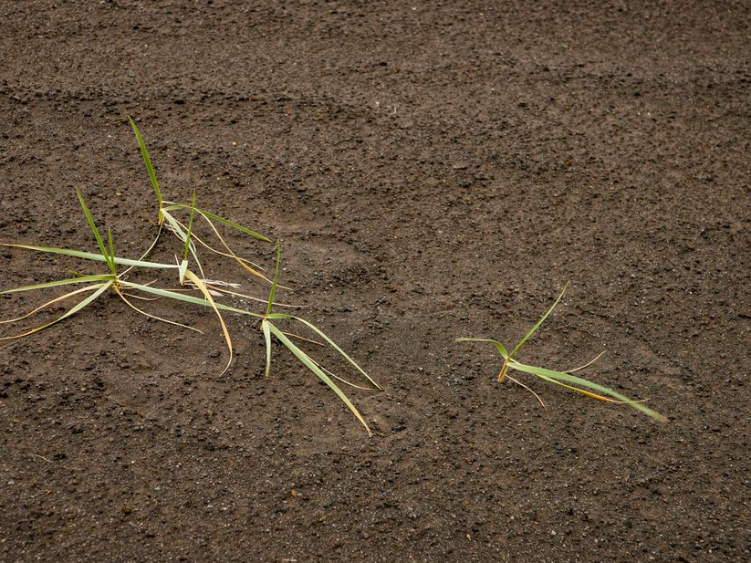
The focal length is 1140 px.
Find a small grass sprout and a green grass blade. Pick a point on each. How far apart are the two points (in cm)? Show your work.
Small grass sprout: pixel (556, 374), depth ≈ 187.0 cm
Green grass blade: pixel (91, 255), depth ≈ 199.1 cm
Gap in the image plane ≈ 80.8 cm
Depth gap = 199.1 − 187.0 = 12.1 cm
Straight-line distance = √(gap in the image plane² + depth gap²) = √(80.8² + 12.1²) = 81.7 cm
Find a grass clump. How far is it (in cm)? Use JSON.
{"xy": [184, 286], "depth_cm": 202.3}
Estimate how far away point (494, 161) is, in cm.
222.7
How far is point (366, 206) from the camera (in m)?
2.138
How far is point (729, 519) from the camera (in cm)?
179.0
